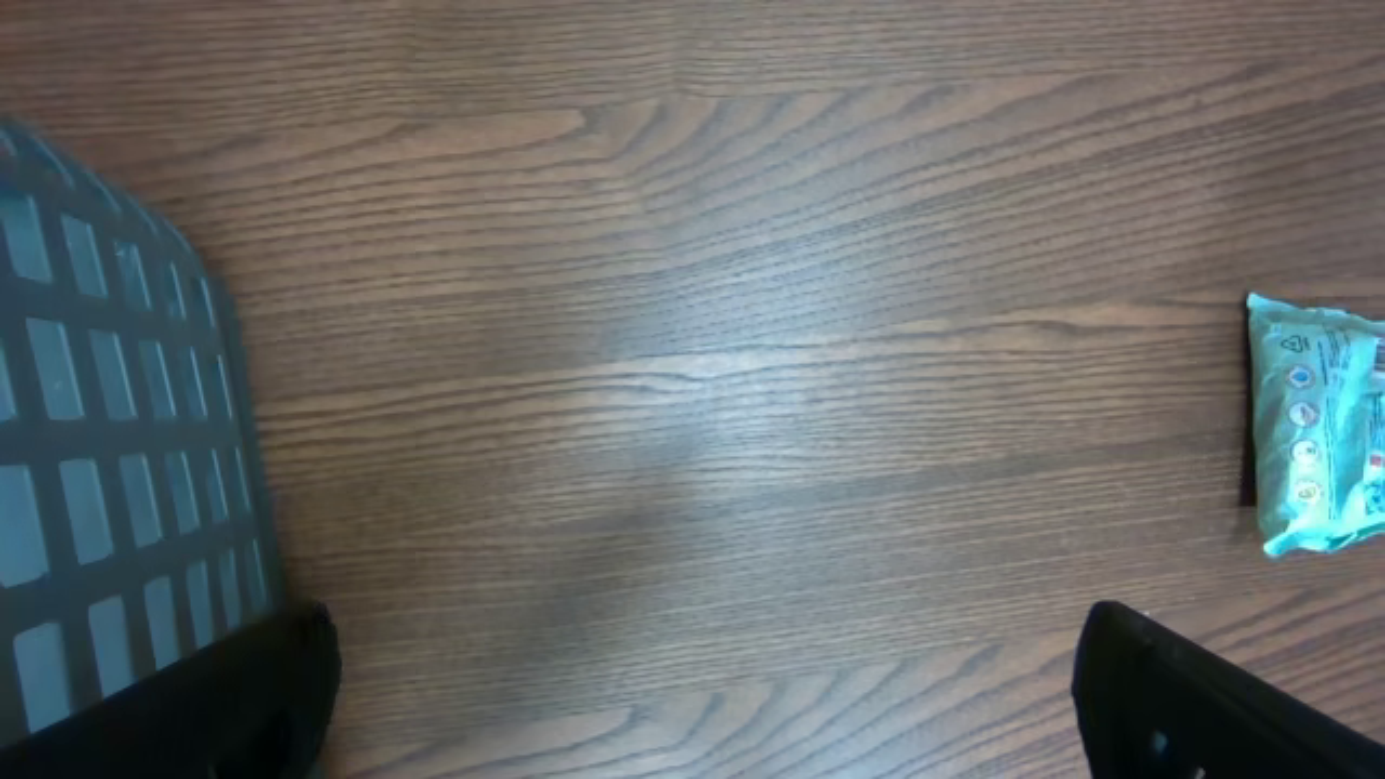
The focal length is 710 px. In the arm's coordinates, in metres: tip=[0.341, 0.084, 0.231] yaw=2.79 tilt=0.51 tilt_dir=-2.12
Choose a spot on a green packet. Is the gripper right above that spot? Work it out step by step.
Green packet: pixel (1314, 345)
Where the gripper would land: (636, 486)
Offset right in the image ≈ 0.345 m
Offset up in the image ≈ 0.072 m
Image right, in the arm's axes = (cos(yaw), sin(yaw)) = (cos(2.79), sin(2.79)) = (-0.939, 0.344)
Image up, in the arm's axes = (-sin(yaw), cos(yaw)) = (-0.344, -0.939)
Move = offset right × image right + offset up × image up = 0.345 × (-0.939, 0.344) + 0.072 × (-0.344, -0.939) = (-0.349, 0.051) m
Target = tip + move = (0.341, 0.084) + (-0.349, 0.051) = (-0.008, 0.135) m
Length of the move = √((-0.349)² + 0.051²) = 0.353 m
Lined up (within 0.02 m)? 0.353 ≥ 0.02, so no
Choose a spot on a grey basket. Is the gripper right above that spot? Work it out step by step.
Grey basket: pixel (141, 570)
Where the gripper would land: (636, 486)
Offset right in the image ≈ -0.143 m
Offset up in the image ≈ -0.013 m
Image right, in the arm's axes = (cos(yaw), sin(yaw)) = (cos(2.79), sin(2.79)) = (-0.939, 0.344)
Image up, in the arm's axes = (-sin(yaw), cos(yaw)) = (-0.344, -0.939)
Move = offset right × image right + offset up × image up = -0.143 × (-0.939, 0.344) + (-0.013) × (-0.344, -0.939) = (0.139, -0.037) m
Target = tip + move = (0.341, 0.084) + (0.139, -0.037) = (0.480, 0.047) m
Length of the move = √(0.139² + (-0.037)²) = 0.144 m
Lined up (within 0.02 m)? 0.144 ≥ 0.02, so no
